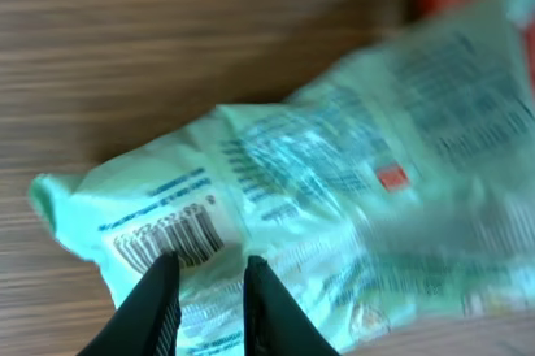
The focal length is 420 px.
- How far must I push the gripper forward so the fingertips line up with the pale mint-green packet located at x=359, y=187?
- Approx. 1.9 cm.
- Distance and direction, both horizontal and vertical, from the gripper's aim to the pale mint-green packet located at x=359, y=187?
- 3.8 cm right and 1.1 cm up in the gripper's frame.
